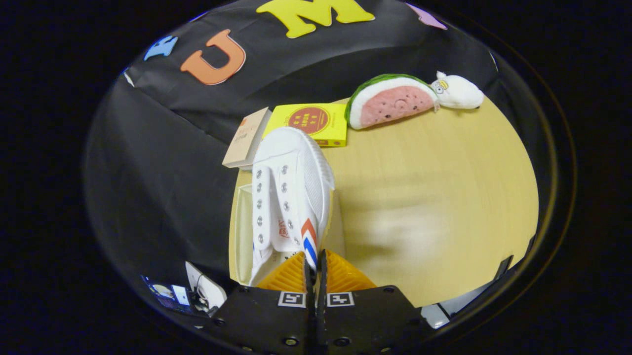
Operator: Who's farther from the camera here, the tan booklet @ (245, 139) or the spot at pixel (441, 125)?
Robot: The tan booklet @ (245, 139).
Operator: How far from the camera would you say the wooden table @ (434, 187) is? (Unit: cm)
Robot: 31.0 cm.
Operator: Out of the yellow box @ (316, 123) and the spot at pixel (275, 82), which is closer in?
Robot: The yellow box @ (316, 123).
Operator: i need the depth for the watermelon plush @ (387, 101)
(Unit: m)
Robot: 0.352 m.
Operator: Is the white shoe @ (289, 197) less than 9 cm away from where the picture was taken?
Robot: No.
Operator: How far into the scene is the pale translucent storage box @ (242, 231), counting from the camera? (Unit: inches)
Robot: 12.4 in.
